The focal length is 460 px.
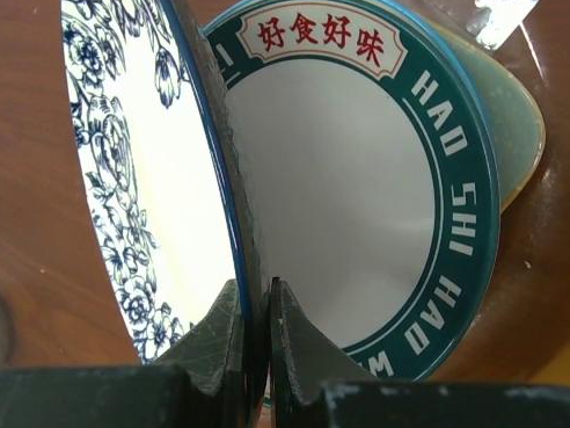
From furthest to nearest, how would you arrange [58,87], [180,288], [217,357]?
[58,87]
[180,288]
[217,357]

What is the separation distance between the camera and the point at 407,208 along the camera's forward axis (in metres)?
0.197

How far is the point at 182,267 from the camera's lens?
0.622 feet

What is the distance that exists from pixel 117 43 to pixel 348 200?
11.7cm

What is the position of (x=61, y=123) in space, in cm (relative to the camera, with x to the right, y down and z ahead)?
(-22.2, -9.0, 44.5)

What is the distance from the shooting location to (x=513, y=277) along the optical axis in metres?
0.229

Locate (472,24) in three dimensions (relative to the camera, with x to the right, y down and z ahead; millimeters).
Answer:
(93, -94, 236)

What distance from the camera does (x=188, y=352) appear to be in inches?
3.34

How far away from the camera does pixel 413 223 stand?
0.196m

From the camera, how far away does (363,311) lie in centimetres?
20.8

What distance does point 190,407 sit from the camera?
4.2cm

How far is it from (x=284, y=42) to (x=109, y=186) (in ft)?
0.358

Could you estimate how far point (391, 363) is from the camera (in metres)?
0.196

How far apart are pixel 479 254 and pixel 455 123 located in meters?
0.050

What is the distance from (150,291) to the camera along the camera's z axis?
0.215 m

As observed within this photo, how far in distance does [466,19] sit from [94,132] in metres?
0.194

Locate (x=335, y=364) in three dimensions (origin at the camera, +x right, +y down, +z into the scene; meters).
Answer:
(0.009, 0.027, 0.080)

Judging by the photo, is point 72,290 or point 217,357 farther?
point 72,290

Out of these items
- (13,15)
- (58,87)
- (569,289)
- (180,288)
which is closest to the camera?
(180,288)

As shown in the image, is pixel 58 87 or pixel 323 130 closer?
pixel 323 130

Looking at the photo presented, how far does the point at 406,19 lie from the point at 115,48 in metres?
0.114

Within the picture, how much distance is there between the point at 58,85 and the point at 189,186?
0.357 m

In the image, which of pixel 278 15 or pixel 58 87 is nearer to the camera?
pixel 278 15
